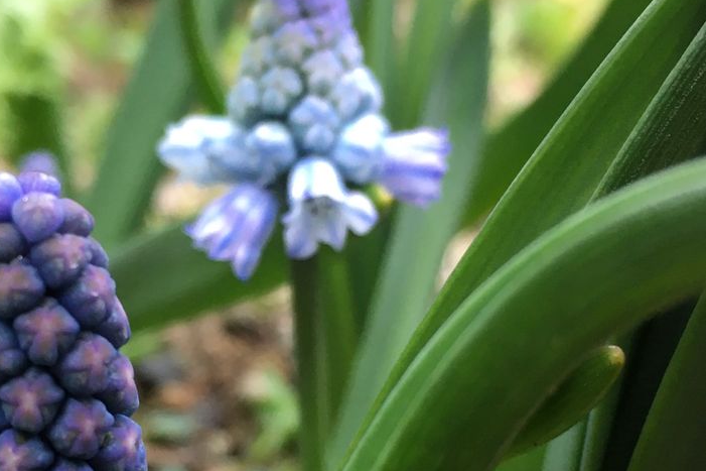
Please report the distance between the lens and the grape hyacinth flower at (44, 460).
That's 115 millimeters.
